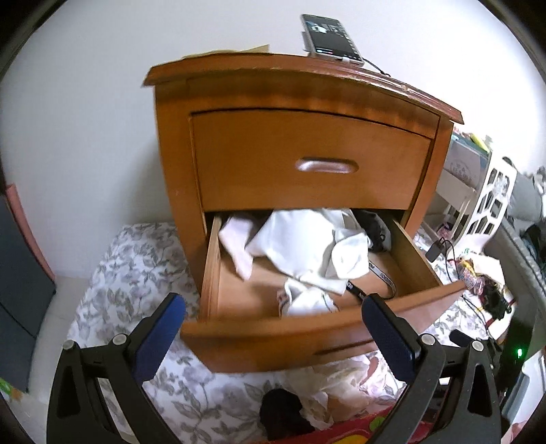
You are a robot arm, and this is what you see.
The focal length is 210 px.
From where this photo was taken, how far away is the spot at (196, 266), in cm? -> 37.8 cm
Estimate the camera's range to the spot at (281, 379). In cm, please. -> 35.0 cm
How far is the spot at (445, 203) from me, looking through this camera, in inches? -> 33.5 in
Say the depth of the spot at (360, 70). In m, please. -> 0.179 m
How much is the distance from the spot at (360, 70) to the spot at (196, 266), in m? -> 0.413 m
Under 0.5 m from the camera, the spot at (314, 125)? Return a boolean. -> True
